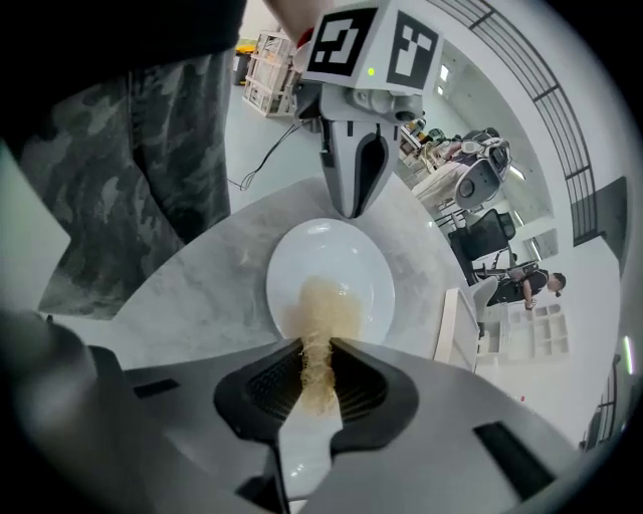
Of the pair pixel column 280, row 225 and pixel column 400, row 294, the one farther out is pixel column 400, row 294.
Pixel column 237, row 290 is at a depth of 11.7cm.
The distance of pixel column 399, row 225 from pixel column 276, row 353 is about 27.8cm.
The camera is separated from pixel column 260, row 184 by 114.8cm.
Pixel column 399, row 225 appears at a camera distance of 26.3cm.
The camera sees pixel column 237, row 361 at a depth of 5.8cm.
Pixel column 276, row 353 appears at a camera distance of 7.7cm.
